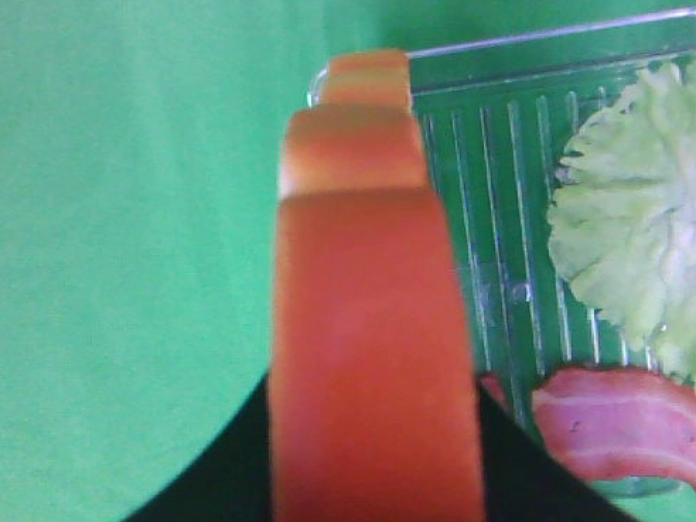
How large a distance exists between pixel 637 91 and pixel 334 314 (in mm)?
228

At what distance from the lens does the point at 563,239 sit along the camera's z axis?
276 mm

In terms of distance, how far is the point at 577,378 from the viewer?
0.940 feet

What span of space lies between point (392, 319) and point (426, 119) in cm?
21.8

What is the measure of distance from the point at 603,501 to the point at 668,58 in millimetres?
231

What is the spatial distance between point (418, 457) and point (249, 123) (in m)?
0.23

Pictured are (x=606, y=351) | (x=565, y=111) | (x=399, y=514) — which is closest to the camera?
(x=399, y=514)

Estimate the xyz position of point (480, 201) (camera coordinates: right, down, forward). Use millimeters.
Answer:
(53, -24, 278)

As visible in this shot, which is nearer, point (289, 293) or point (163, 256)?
point (289, 293)

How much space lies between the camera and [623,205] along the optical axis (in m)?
0.26

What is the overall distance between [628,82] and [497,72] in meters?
0.05

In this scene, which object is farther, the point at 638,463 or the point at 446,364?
the point at 638,463

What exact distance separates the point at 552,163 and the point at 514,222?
0.091 feet

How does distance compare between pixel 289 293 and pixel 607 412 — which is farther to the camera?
pixel 607 412

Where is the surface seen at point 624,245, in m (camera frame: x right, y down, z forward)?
(0.106, -0.006, 0.267)

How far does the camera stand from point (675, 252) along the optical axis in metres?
0.25

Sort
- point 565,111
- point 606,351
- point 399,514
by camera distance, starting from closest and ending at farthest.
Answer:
point 399,514 → point 565,111 → point 606,351

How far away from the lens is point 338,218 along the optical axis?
6.8 cm

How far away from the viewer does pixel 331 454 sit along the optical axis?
0.06m

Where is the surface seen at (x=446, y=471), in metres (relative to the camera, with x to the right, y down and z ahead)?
(0.009, 0.018, 0.063)

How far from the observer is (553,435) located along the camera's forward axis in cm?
29.2

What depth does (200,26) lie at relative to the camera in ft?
0.89

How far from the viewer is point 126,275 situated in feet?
0.98
